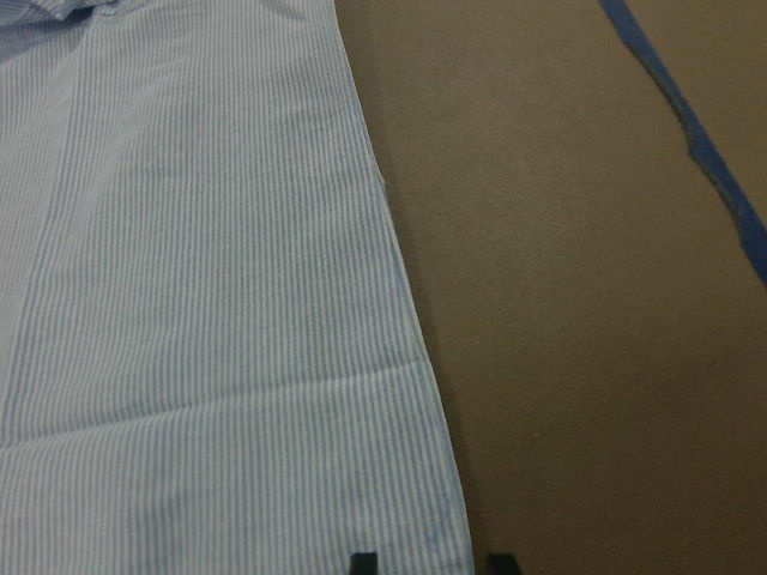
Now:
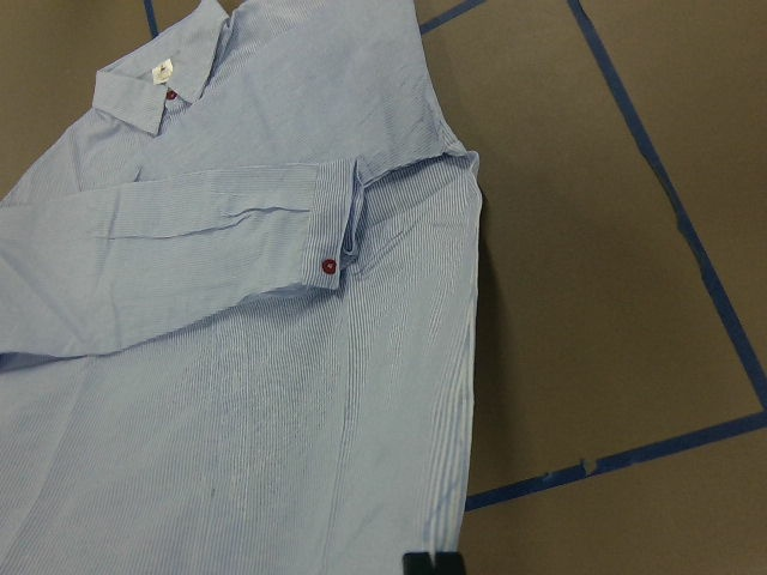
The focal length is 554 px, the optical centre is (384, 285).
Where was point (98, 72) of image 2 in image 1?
out of view
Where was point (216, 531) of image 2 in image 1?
out of view
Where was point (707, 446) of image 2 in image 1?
out of view
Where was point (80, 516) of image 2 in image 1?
out of view
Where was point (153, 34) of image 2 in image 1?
out of view
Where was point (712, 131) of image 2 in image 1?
[747, 17]
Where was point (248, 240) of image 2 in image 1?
out of view
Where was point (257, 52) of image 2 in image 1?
out of view
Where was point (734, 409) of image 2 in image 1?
out of view
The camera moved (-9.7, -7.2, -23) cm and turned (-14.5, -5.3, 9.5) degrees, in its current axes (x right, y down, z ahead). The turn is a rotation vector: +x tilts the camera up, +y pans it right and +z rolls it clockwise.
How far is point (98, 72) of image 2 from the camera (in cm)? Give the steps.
Same point in image 1: out of view, so can't triangulate
Depth ≈ 62.8 cm
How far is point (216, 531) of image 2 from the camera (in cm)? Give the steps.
Same point in image 1: out of view, so can't triangulate
Depth ≈ 42.6 cm
